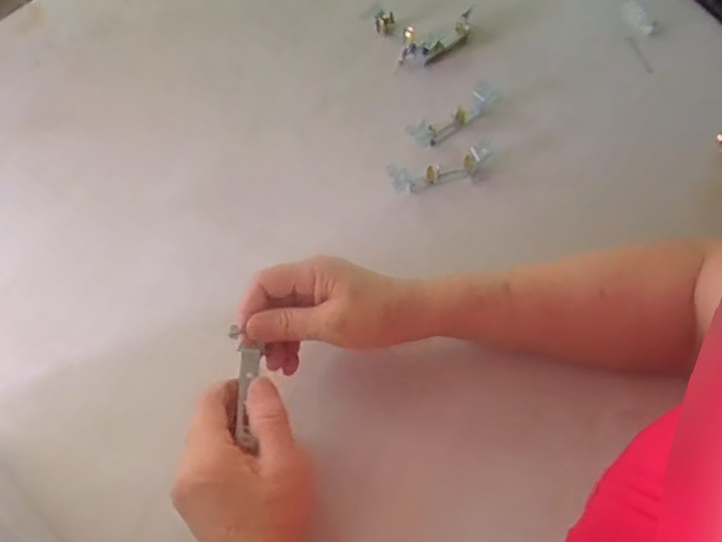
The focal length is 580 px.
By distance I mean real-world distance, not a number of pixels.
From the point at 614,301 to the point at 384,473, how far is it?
0.217 metres

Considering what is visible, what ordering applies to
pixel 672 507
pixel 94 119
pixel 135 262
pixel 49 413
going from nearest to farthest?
pixel 672 507, pixel 49 413, pixel 135 262, pixel 94 119

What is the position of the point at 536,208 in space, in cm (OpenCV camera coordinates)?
(17.5, -6.3, 57.7)

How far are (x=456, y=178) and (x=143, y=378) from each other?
34.8cm

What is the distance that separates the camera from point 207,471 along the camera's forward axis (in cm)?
36.2

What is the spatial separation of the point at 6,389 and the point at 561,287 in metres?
0.482

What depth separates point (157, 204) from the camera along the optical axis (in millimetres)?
621

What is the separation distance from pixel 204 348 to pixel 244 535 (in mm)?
188

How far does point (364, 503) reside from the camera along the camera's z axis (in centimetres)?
43.8

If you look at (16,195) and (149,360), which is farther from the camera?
(16,195)

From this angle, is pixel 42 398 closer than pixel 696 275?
No

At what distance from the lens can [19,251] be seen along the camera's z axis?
617 millimetres

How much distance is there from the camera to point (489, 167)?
56.9cm

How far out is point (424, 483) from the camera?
0.444 meters

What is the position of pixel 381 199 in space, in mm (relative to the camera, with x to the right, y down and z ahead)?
(20, -70, 565)

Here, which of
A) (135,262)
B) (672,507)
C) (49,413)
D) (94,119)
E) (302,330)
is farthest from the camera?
(94,119)

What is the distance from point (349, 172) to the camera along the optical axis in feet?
1.856

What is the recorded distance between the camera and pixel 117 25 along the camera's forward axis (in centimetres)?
71.8

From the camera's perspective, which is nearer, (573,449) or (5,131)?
(573,449)

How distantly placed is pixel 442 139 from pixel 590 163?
157 millimetres

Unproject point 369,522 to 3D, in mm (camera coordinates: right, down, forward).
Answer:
(6, 189, 433)

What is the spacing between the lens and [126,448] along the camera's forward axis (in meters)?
0.473

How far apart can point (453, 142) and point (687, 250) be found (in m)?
0.258
